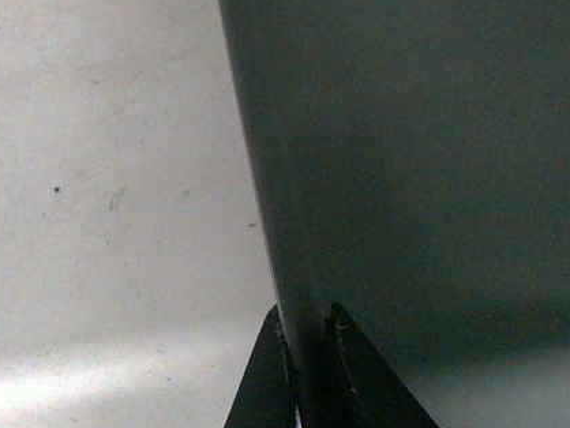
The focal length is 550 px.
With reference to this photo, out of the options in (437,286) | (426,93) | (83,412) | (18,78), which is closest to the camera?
(437,286)

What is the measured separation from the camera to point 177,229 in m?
0.220

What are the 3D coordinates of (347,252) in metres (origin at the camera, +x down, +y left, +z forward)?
(0.008, -0.012, 0.113)

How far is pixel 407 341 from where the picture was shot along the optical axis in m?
0.106

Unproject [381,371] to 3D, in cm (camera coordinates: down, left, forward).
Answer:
(2.3, -1.4, 8.1)

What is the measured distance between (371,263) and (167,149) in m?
0.151

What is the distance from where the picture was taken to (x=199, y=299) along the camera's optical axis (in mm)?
204

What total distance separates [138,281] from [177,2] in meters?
0.163

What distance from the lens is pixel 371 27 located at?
140 mm

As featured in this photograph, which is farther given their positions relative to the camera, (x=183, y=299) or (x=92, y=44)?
(x=92, y=44)

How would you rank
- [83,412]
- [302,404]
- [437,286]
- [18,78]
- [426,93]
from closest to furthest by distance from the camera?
[302,404] → [437,286] → [426,93] → [83,412] → [18,78]

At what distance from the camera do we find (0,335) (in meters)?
0.196

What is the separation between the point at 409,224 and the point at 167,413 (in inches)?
4.48

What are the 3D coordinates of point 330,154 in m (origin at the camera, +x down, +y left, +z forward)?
(-0.013, -0.010, 0.124)

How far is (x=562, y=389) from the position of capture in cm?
10.1

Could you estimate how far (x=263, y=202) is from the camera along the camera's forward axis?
0.409 ft

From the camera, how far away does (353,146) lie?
0.408 ft

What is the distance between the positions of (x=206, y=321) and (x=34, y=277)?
0.230 ft

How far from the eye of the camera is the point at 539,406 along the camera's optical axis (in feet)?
0.328

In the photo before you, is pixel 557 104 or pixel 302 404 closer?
pixel 302 404

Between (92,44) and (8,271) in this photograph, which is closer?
(8,271)

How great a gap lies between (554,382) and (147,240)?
15.6 cm

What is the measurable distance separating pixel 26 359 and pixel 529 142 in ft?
0.573
